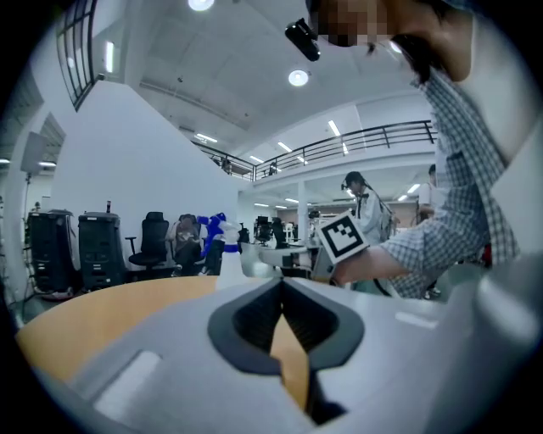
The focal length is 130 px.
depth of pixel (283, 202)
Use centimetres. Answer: 485.9 cm
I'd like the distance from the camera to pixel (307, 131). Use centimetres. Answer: 394.0 cm
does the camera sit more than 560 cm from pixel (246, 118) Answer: No
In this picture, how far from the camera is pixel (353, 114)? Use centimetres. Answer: 283.9 cm
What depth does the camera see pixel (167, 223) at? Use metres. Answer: 1.615 m
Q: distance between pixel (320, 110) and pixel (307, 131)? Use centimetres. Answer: 110.3 cm
